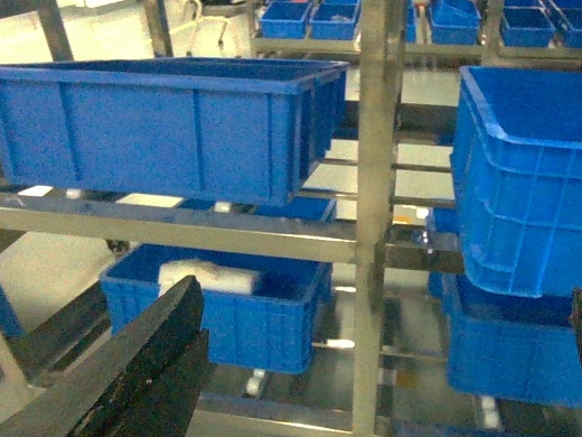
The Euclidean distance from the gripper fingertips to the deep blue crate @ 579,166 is 34.3 centimetres.
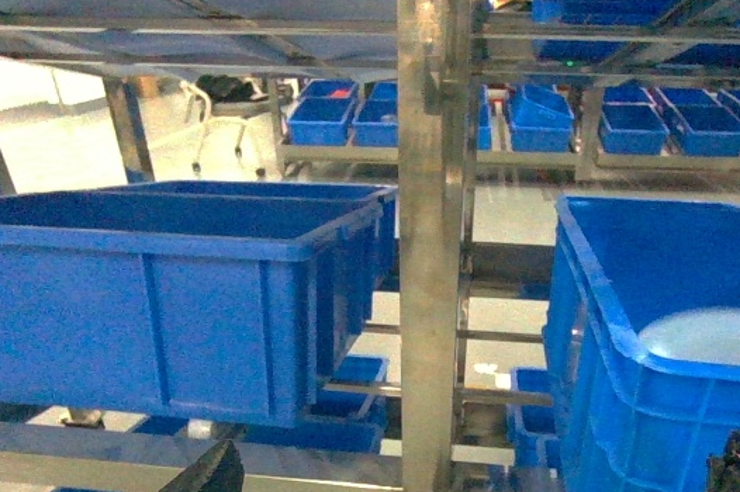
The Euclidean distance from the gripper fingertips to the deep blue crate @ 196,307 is 44.4 centimetres.
